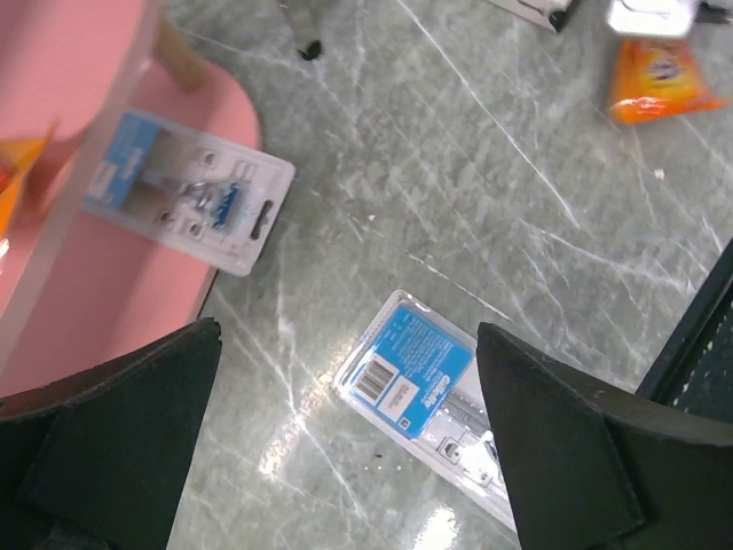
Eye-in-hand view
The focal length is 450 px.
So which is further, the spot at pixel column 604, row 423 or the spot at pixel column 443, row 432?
spot at pixel column 443, row 432

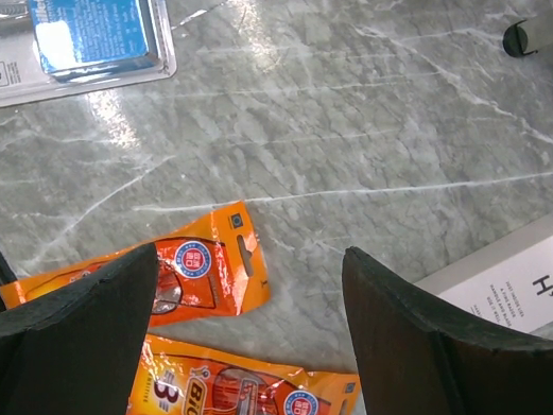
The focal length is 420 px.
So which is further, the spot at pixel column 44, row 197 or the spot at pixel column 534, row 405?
spot at pixel column 44, row 197

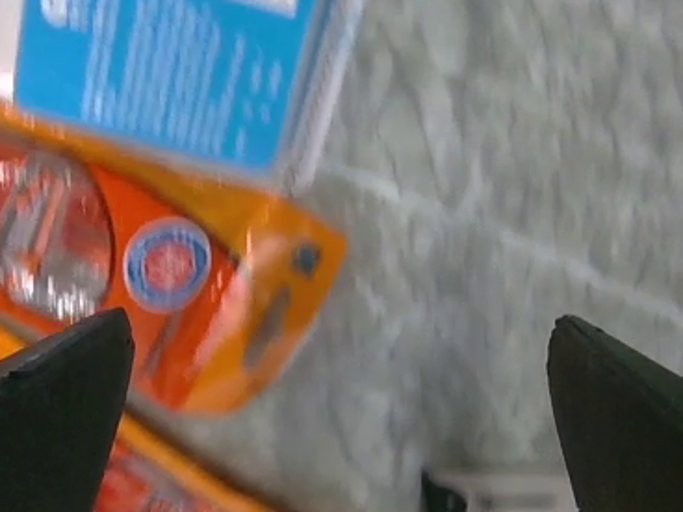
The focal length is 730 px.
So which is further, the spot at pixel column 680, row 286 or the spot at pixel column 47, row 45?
spot at pixel column 680, row 286

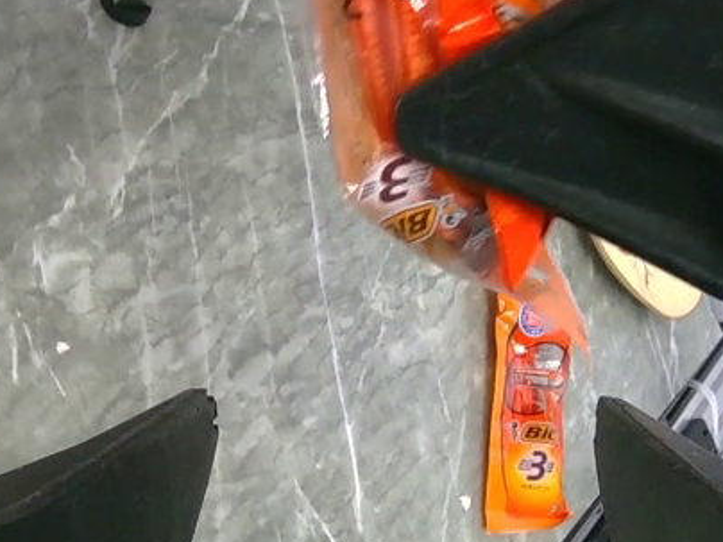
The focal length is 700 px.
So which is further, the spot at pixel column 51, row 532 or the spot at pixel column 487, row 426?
spot at pixel column 487, row 426

